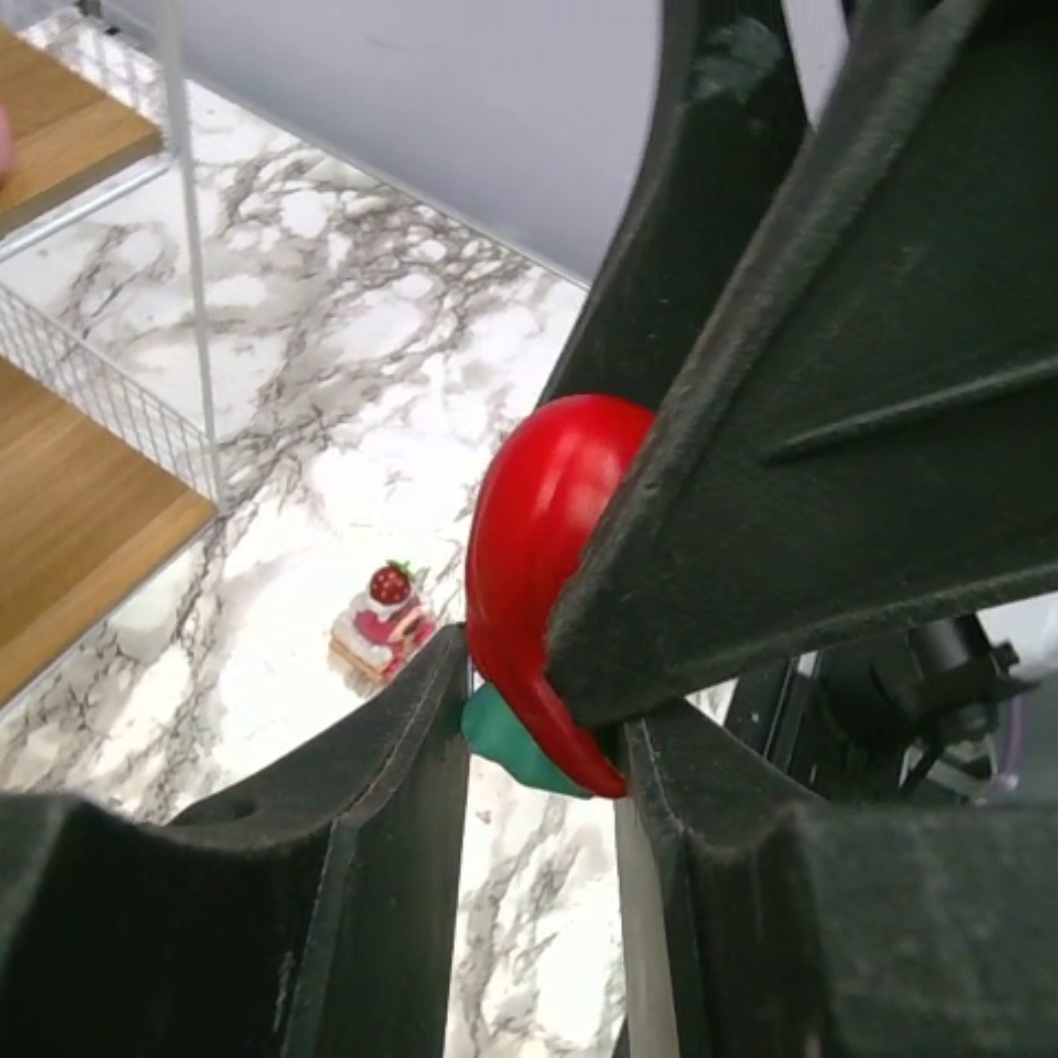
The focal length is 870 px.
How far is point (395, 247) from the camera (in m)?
0.665
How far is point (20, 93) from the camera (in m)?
0.290
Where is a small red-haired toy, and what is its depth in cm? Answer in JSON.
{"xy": [530, 574], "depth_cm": 10.7}
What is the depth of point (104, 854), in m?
0.038
